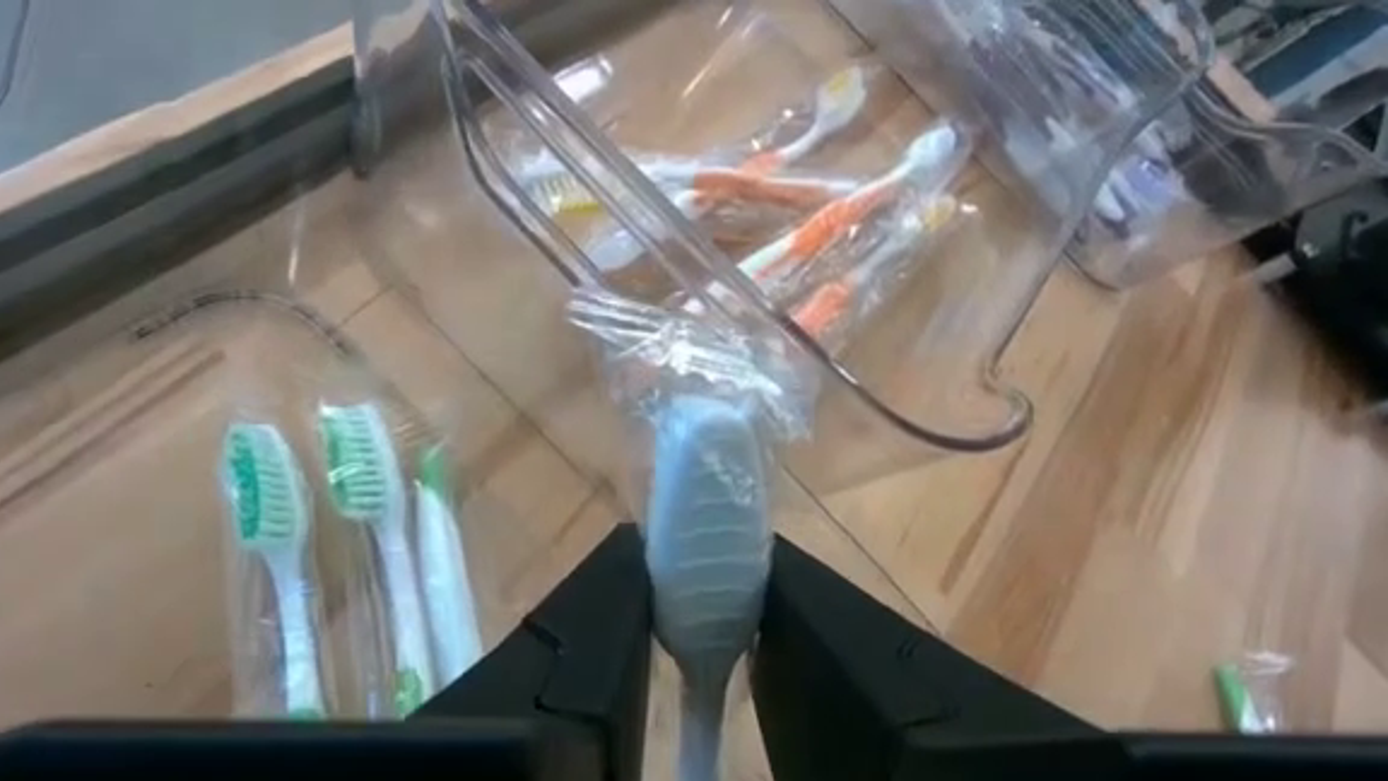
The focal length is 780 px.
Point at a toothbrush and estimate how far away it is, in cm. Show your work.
Pixel: (261, 471)
Edges: (248, 426), (322, 698)
Size in pixels = sqrt((322 - 248)^2 + (698 - 426)^2) = 282 px
Real size ≈ 6.6 cm
Depth = focal length * real size / size in pixels = 780 * 6.6 / 282 = 18.3 cm
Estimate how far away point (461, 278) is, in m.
0.229
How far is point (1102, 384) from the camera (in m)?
0.345
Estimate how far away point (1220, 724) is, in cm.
29.3
